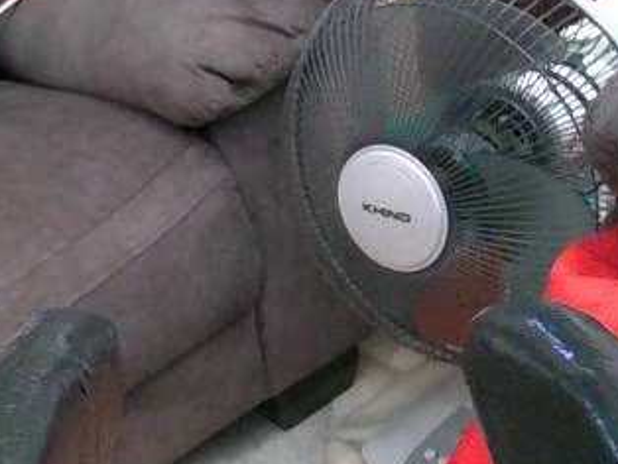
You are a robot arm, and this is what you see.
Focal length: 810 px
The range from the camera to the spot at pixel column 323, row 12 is 26.5 inches.
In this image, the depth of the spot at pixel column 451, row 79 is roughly 24.1 inches.
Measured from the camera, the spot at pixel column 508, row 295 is 22.8 inches away.
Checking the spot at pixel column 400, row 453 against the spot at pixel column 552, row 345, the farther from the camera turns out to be the spot at pixel column 400, row 453.
